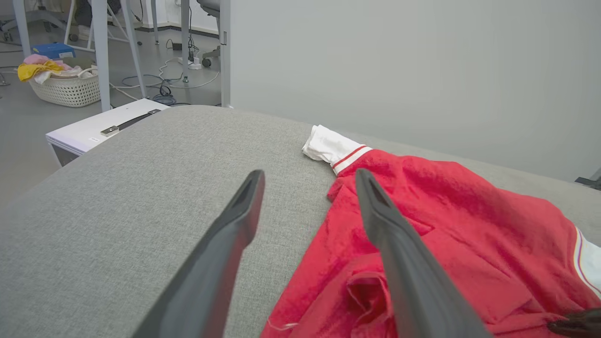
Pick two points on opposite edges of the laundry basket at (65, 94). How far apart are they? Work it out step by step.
Actual span ≈ 12.2 cm
Edge pixels: (63, 78), (68, 106)
Span in the image = √((68 - 63)² + (106 - 78)²) = 28 px
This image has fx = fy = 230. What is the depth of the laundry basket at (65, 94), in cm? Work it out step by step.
Distance = focal length × actual span / span in the image = 230 × 12.2 / 28 = 100.2 cm
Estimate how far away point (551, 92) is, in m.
0.56
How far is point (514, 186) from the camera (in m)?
0.38
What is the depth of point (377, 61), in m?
0.59
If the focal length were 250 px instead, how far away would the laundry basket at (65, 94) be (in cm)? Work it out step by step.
Distance = focal length × actual span / span in the image = 250 × 12.2 / 28 = 108.9 cm
